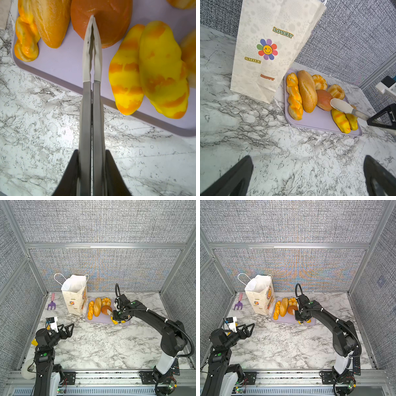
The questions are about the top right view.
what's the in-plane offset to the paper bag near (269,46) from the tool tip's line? Left 72 mm, up 72 mm.
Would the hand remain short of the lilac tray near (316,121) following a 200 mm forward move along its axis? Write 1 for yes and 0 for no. 1
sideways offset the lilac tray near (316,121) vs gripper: Right 42 mm.
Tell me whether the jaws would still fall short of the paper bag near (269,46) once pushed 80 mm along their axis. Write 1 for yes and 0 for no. 1
